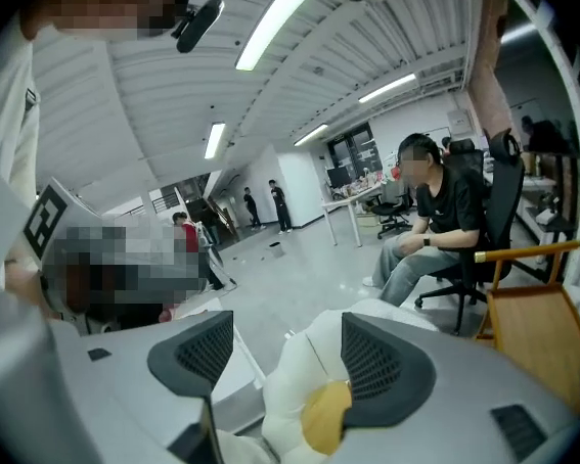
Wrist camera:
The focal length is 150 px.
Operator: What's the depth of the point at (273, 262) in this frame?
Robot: Looks like 2.992 m.
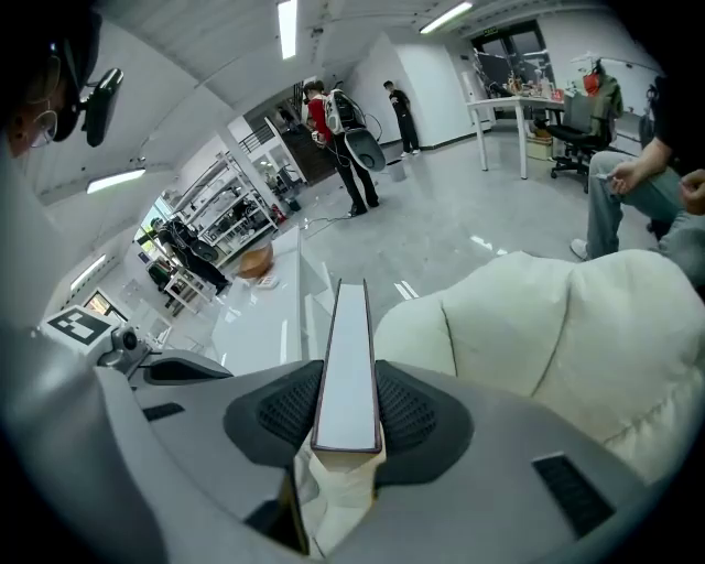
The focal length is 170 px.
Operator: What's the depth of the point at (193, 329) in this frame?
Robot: Looks like 2.206 m.
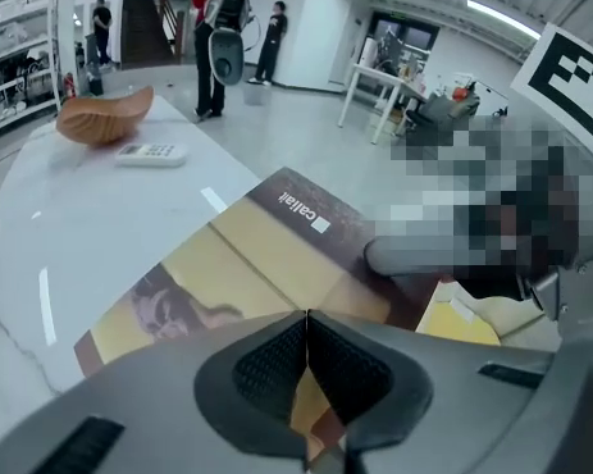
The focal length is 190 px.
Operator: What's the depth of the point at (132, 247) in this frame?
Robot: Looks like 0.200 m.
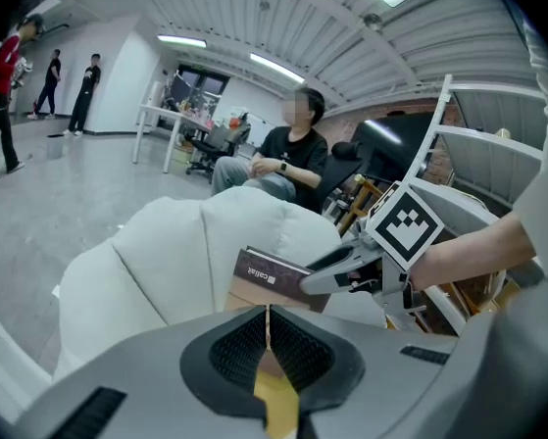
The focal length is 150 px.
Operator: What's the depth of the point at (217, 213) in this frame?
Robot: Looks like 0.353 m.
